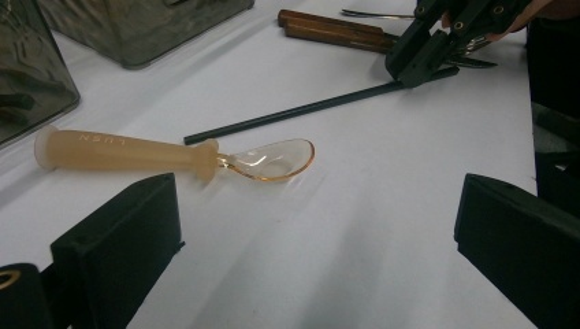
Looking at the amber spoon at x=171, y=155 and the black chopstick at x=294, y=114, what sits nearer the lens is the amber spoon.
A straight line from the black chopstick at x=294, y=114 to the amber spoon at x=171, y=155 would be 3.2 in long.
The distance between the lens and the spot at pixel x=63, y=178 is 5.5 in.
In this image, the depth of the spot at pixel x=49, y=119 is roughly 6.3 in.
